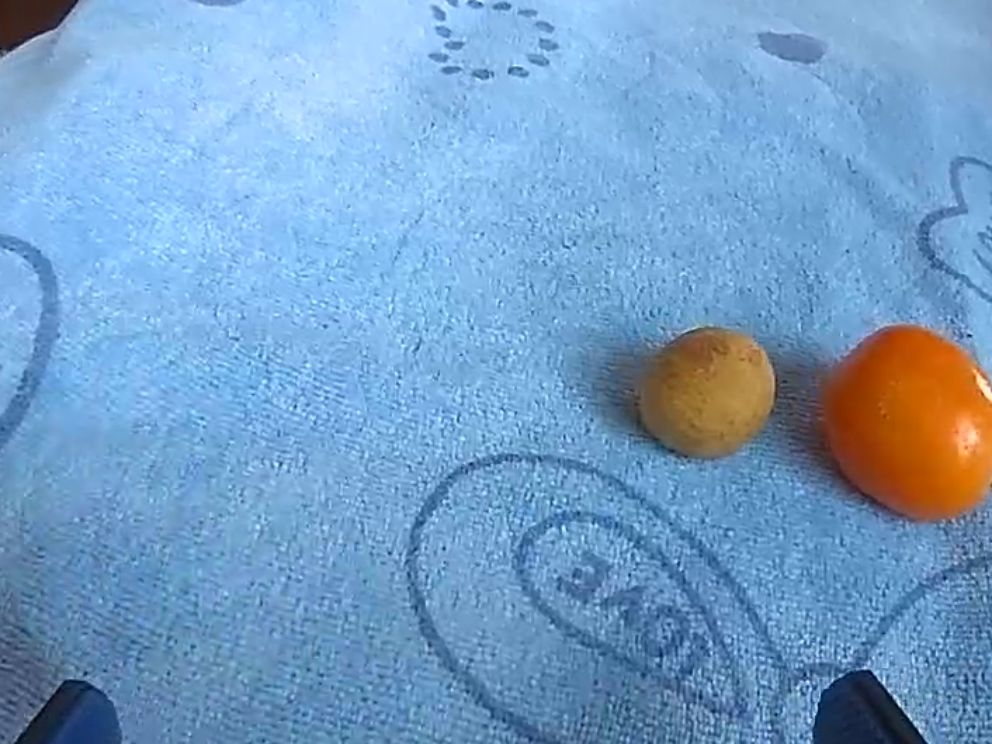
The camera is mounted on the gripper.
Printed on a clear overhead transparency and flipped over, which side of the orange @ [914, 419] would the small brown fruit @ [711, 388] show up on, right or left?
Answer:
right
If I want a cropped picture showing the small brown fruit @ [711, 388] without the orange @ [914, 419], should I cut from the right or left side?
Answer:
right
